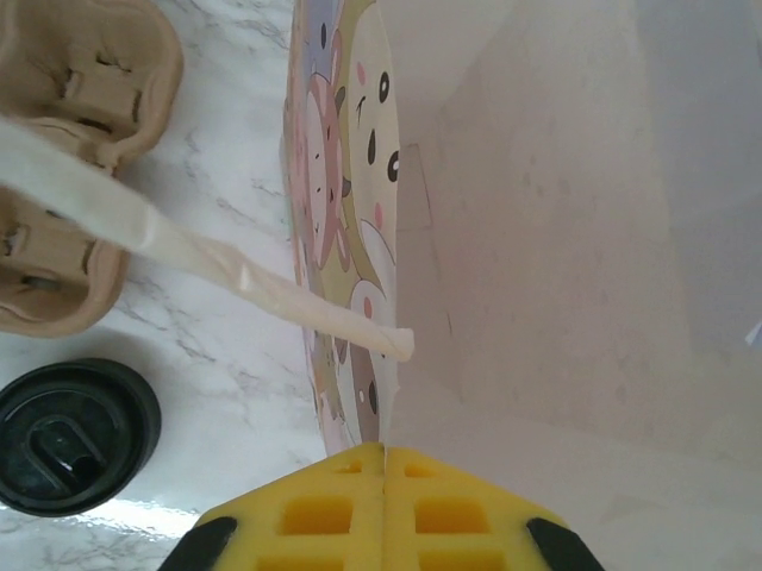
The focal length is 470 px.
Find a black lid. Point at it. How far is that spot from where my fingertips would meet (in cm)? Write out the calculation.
Where the fingertips would meet: pixel (383, 470), depth ~ 9.3 cm
Black lid: pixel (72, 434), depth ~ 26.6 cm
Ahead = object depth - fingertip depth = 26.6 - 9.3 = 17.3 cm
Right of the fingertips ~ -17.8 cm
Down from the fingertips ~ 4.8 cm
Distance = sqrt(ahead**2 + right**2 + down**2) = sqrt(17.3**2 + (-17.8)**2 + 4.8**2) = 25.3 cm
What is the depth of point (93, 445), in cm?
26.7
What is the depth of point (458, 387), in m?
0.338
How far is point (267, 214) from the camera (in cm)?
34.6
